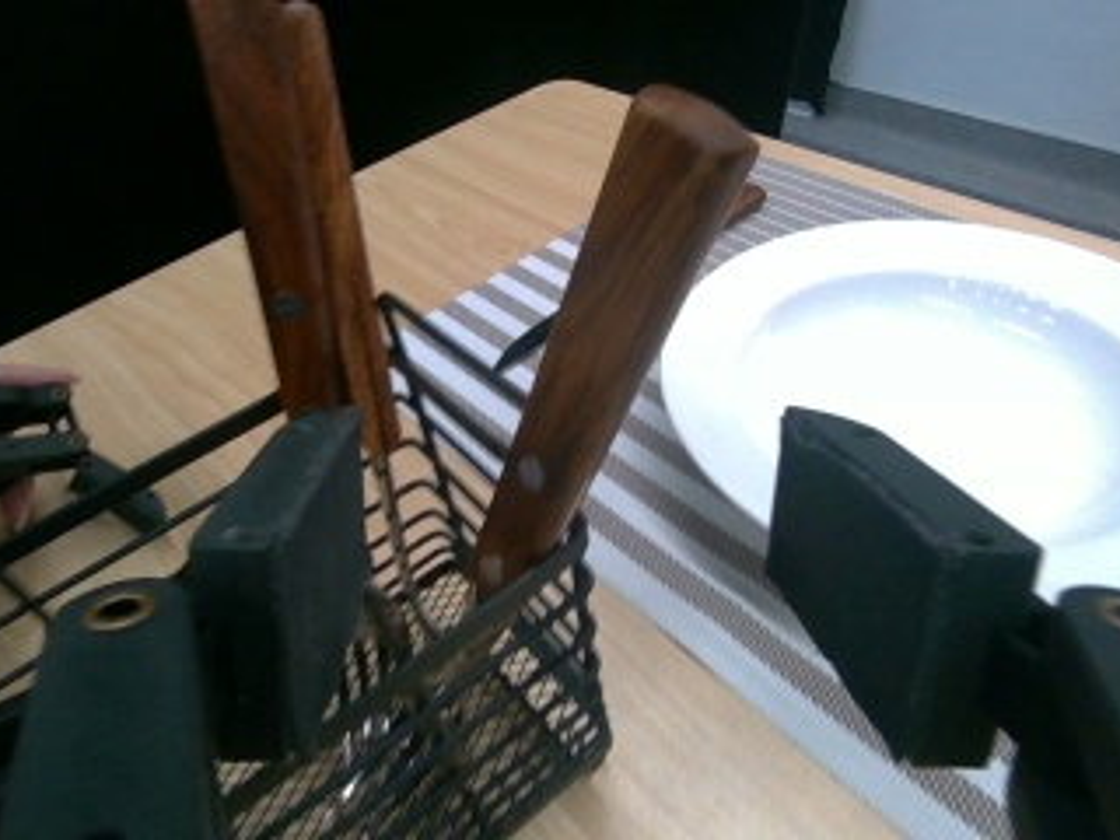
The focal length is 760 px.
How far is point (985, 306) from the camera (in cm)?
32.8
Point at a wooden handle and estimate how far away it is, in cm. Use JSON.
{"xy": [260, 36], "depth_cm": 14.0}
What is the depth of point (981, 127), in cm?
154.5
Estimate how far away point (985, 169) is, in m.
1.551
